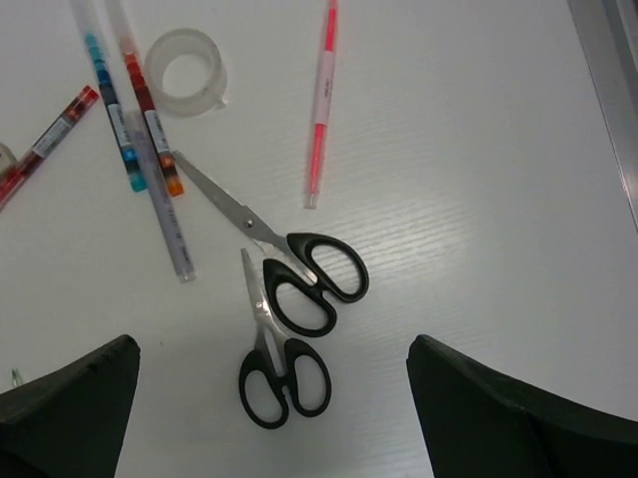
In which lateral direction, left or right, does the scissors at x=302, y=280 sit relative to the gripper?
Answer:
Right, that's it.
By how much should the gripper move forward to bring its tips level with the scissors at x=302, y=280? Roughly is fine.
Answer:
11 cm more.
